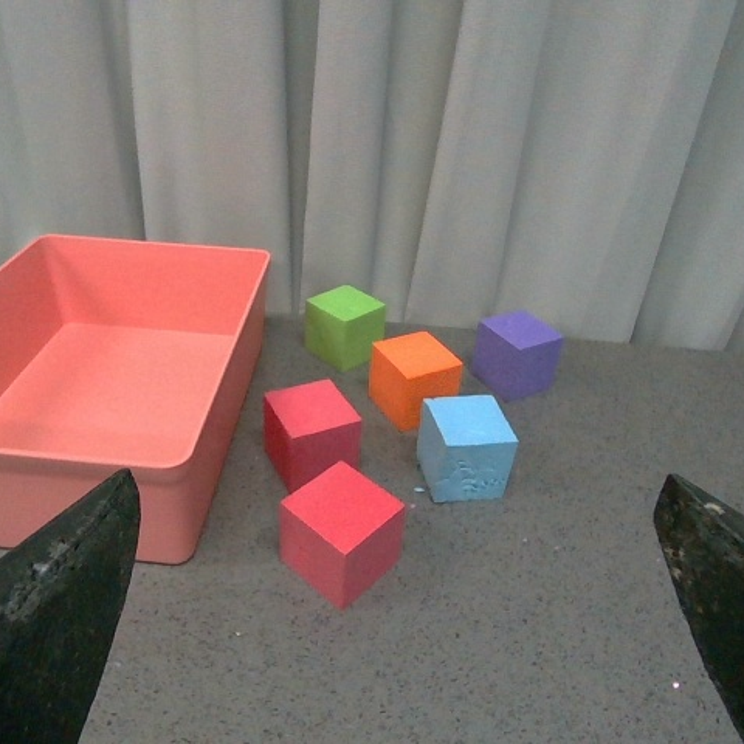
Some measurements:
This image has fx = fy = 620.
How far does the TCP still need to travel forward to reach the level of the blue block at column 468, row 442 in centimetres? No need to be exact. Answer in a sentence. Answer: Measured along the approach axis, the fingertips are short of the blue block at column 468, row 442 by 30 cm.
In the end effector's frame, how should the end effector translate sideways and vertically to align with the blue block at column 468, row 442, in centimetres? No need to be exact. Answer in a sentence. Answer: To line the gripper up with the blue block at column 468, row 442 in its own frame, it should move 9 cm to the right and 20 cm down.
